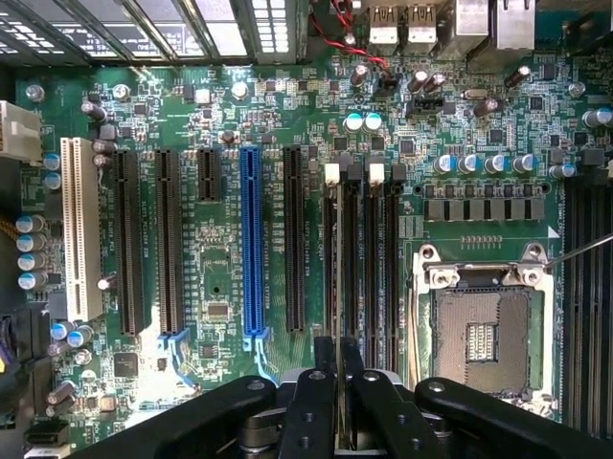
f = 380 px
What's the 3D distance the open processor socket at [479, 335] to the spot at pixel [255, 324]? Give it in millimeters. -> 115 mm.
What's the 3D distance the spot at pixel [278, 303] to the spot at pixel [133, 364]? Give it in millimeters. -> 80 mm.
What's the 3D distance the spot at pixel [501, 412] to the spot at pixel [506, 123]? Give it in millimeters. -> 153 mm.
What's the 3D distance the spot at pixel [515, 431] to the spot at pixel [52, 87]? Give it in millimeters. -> 231 mm.
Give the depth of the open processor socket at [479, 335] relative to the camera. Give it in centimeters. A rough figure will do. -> 19 cm.
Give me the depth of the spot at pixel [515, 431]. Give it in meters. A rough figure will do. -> 0.08 m.
